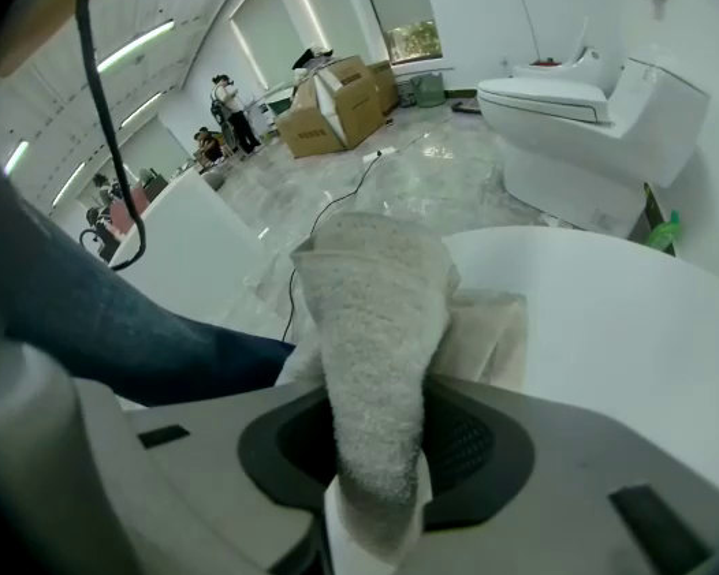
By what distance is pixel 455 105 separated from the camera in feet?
4.367

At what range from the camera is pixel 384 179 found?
105.0 centimetres

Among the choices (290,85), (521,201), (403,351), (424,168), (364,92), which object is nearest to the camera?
(403,351)

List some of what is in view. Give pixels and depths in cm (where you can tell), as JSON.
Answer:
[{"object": "cloth", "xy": [375, 338], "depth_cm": 7.6}, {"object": "lid", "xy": [547, 96]}]

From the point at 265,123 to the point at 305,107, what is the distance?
1.796 metres

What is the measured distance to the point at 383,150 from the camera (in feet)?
4.101

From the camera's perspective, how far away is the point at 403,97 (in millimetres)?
1708

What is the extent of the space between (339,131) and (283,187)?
2.010 ft

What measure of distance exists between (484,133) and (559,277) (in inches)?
60.22

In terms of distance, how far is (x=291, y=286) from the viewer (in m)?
0.899

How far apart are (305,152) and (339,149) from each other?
37.7 cm

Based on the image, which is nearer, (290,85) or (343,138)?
(343,138)

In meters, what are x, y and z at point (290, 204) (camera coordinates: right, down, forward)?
(-0.466, -0.540, 1.278)

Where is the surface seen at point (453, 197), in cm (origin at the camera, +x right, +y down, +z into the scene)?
(41.5, -40.3, 80.6)

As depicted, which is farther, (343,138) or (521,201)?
(343,138)

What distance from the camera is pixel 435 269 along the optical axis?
0.087 meters

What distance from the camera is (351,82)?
45.44 inches

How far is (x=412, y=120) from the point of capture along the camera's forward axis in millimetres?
1425
